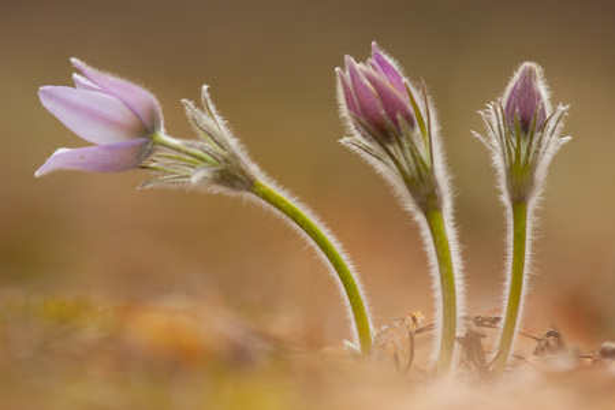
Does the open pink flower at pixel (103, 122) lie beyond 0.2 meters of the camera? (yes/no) Yes.
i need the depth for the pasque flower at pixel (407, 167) 0.330 meters.
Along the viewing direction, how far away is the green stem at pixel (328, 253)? 0.330 meters.
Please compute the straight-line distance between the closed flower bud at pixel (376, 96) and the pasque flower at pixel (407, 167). 0.022 meters.
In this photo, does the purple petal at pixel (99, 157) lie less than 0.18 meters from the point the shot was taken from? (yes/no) No.
